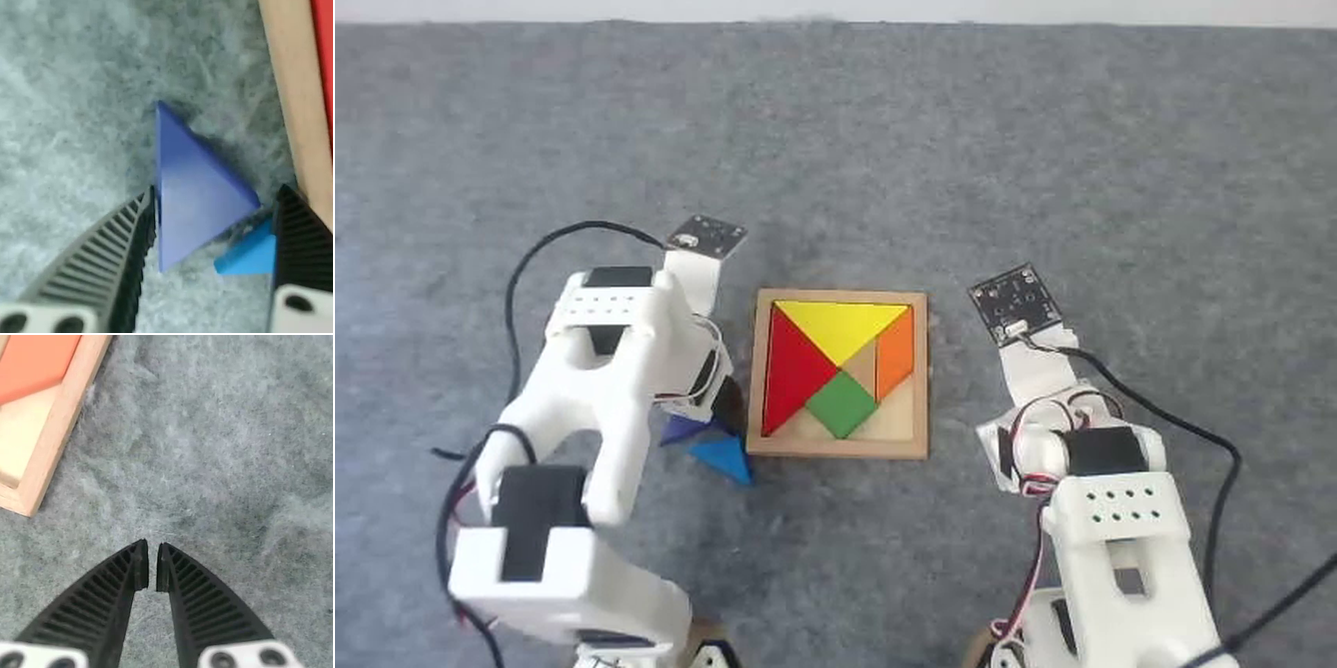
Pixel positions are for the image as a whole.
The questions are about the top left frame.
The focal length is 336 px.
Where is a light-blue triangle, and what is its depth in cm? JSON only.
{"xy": [249, 255], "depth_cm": 12.2}
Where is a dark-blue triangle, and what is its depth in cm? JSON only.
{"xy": [193, 191], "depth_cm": 10.6}
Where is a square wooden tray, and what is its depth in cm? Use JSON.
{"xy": [290, 87], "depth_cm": 9.3}
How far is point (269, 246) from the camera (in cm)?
12.0
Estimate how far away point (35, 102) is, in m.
0.101
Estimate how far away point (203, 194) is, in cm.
10.7
